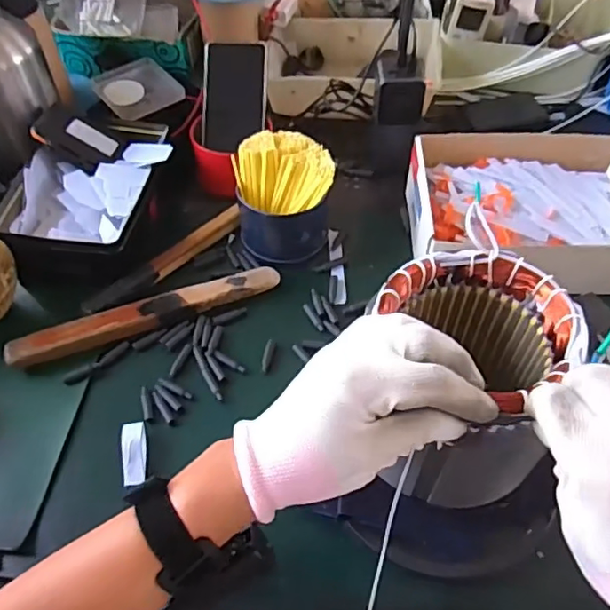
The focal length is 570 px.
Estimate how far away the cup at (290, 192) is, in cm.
62.7
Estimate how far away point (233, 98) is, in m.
0.691
